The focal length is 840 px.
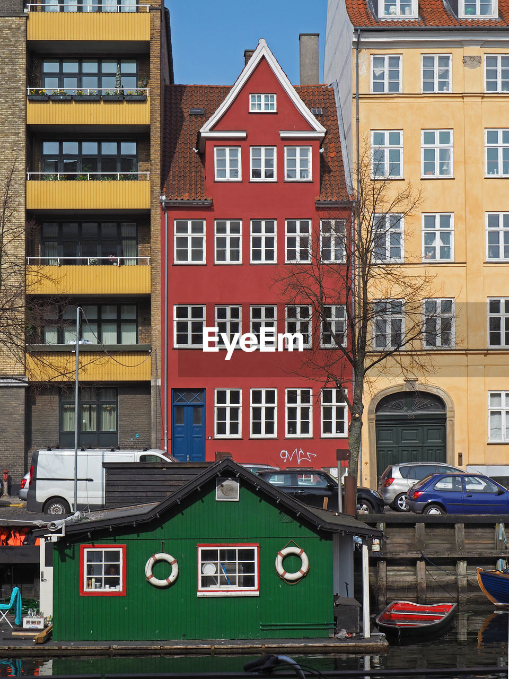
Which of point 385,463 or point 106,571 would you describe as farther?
point 385,463

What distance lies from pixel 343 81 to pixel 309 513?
2655 centimetres

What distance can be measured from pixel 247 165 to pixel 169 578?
22.6 metres

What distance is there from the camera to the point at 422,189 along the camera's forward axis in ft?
126

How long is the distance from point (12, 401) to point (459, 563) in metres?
20.0

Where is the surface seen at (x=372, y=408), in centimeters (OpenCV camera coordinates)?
(523, 307, 3734)

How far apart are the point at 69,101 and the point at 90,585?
24292 mm

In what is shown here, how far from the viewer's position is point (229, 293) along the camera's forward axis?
124 feet

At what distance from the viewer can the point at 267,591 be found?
20984 mm

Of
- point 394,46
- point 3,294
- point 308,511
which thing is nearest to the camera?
point 308,511

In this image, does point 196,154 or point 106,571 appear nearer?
point 106,571

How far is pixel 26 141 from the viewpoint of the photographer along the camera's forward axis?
38.0 metres

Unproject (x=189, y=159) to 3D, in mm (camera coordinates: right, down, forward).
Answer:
(-3113, -8533, 40031)

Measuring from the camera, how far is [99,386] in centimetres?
3797

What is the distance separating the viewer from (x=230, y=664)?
1967cm

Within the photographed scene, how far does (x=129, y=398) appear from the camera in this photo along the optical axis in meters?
38.2

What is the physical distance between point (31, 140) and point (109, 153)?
3.60m

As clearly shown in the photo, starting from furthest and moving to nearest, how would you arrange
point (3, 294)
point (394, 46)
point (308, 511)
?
point (394, 46), point (3, 294), point (308, 511)

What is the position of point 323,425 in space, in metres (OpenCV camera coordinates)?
(3.09, 3.82, 37.56)

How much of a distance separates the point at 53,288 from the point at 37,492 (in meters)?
11.4

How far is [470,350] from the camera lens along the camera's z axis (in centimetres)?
3762

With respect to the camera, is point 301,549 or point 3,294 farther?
point 3,294

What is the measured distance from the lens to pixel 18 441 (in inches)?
1433
